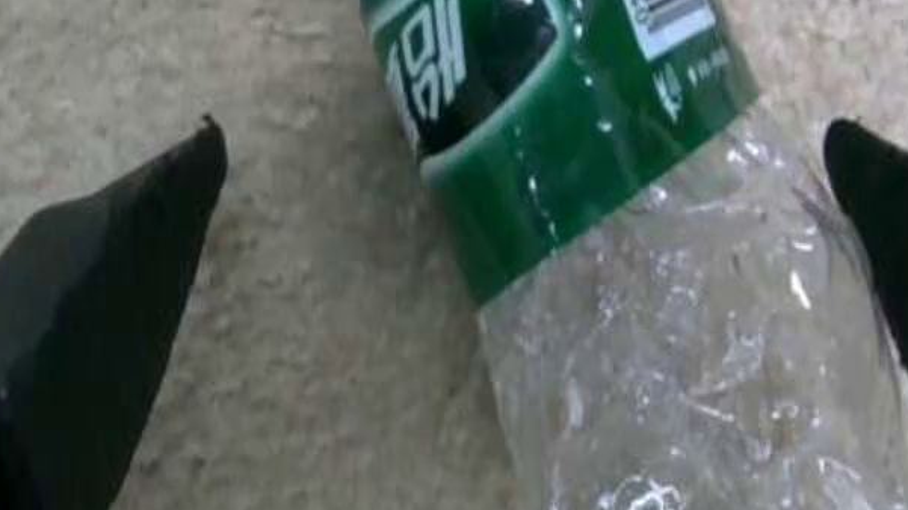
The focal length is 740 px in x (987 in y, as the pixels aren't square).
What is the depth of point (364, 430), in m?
0.142
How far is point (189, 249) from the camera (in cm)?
11.2
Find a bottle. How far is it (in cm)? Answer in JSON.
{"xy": [688, 350], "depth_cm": 10.1}
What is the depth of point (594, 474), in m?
0.103
